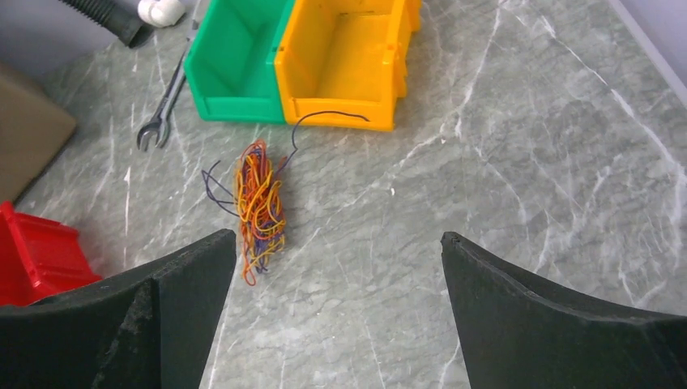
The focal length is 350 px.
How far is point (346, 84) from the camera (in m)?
0.41
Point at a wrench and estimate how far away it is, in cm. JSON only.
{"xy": [155, 127], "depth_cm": 48.4}
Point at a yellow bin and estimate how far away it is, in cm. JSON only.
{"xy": [339, 61], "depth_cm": 42.6}
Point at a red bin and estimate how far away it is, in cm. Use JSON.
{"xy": [44, 265], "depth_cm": 36.5}
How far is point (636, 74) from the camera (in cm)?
31.9
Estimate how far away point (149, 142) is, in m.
0.48
